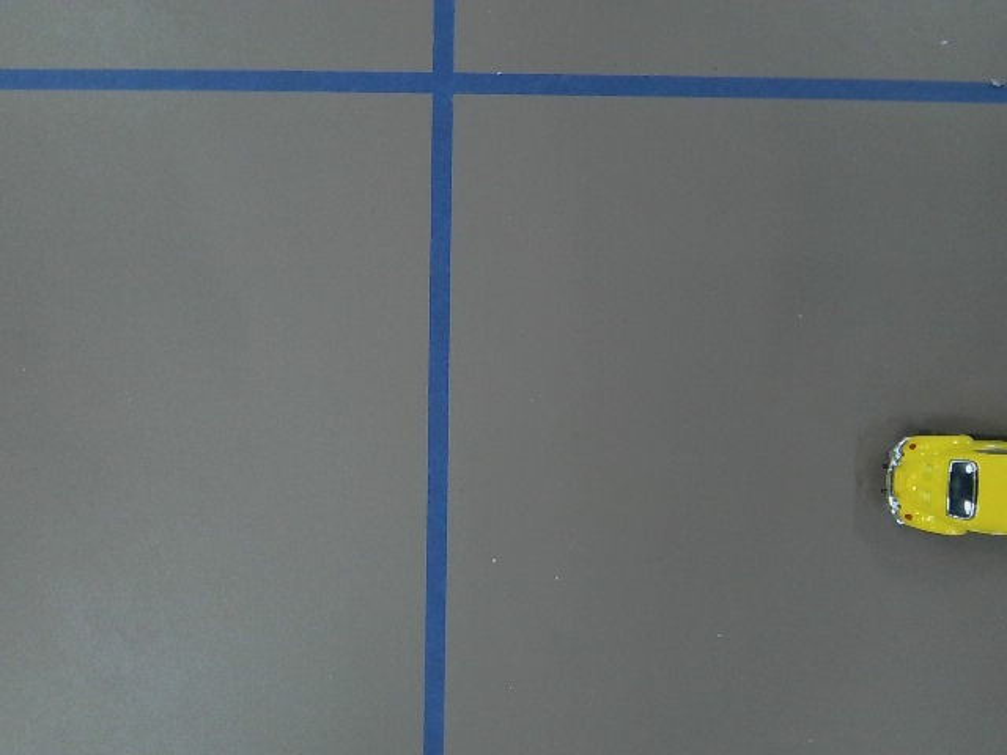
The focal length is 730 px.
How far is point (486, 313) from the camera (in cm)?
35.7
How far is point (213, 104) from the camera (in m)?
0.354
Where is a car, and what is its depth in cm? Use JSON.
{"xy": [946, 480], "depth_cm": 32.6}
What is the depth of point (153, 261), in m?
0.358
